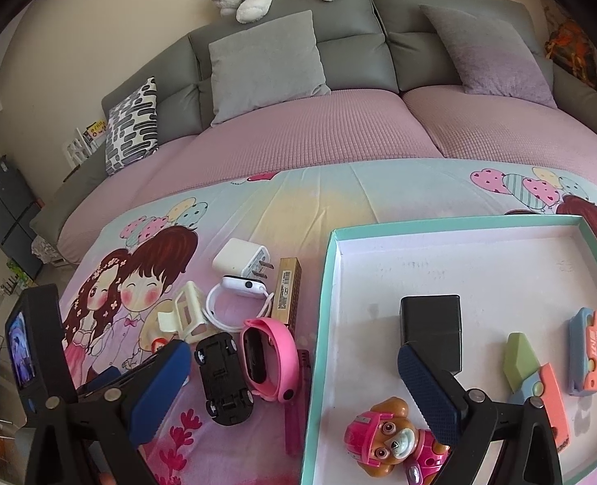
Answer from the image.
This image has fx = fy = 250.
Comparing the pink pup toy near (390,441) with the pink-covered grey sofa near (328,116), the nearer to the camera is the pink pup toy.
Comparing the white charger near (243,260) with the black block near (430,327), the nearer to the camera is the black block.
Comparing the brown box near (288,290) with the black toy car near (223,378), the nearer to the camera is the black toy car.
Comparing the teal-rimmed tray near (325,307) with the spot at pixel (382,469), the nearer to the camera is the spot at pixel (382,469).
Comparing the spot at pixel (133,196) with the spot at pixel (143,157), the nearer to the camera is the spot at pixel (133,196).
